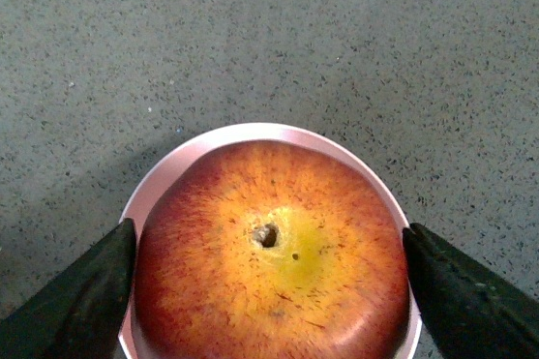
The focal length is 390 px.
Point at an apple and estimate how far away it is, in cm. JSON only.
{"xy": [271, 274], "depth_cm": 8.2}
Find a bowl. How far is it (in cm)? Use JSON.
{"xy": [171, 166], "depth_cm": 16.4}
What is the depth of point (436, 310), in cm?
8.4
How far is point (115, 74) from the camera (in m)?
0.238
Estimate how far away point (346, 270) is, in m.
0.083
